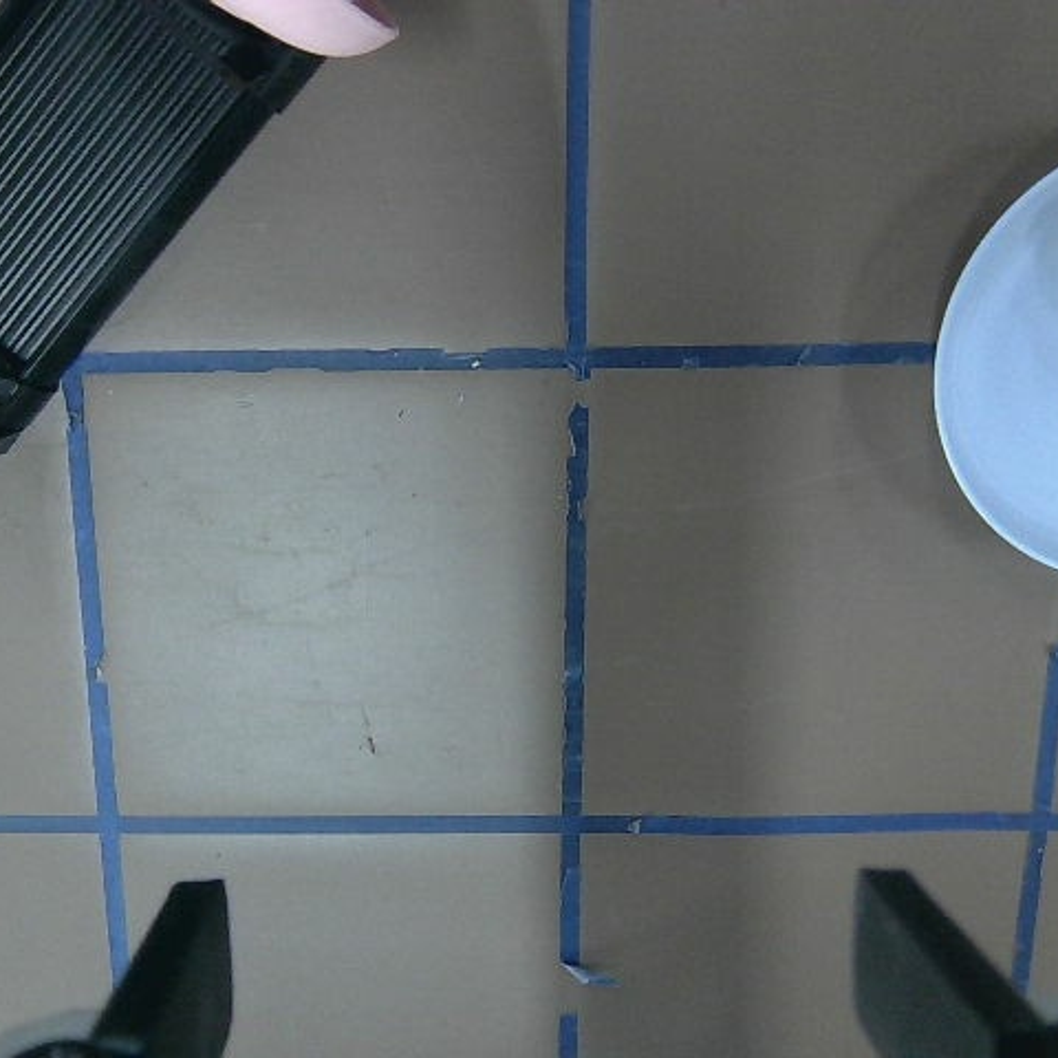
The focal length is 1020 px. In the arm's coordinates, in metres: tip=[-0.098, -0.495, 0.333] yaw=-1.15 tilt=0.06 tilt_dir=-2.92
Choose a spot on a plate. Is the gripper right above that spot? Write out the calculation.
Plate: at (1043, 386)
Spot straight below the gripper: (491, 532)
Gap right in the image ~ 0.259 m
Gap up in the image ~ 0.065 m
Image right, in the arm's axes = (cos(yaw), sin(yaw)) = (cos(-1.15), sin(-1.15)) = (0.408, -0.913)
Image up, in the arm's axes = (-sin(yaw), cos(yaw)) = (0.913, 0.408)
Move = gap right * image right + gap up * image up = 0.259 * (0.408, -0.913) + 0.065 * (0.913, 0.408) = (0.165, -0.210) m
Goal = tip + move = (-0.098, -0.495) + (0.165, -0.210) = (0.067, -0.705) m
Distance to move = sqrt(0.165**2 + (-0.210)**2) = 0.267 m
Lined up (within 0.02 m)? 0.267 >= 0.02, so no
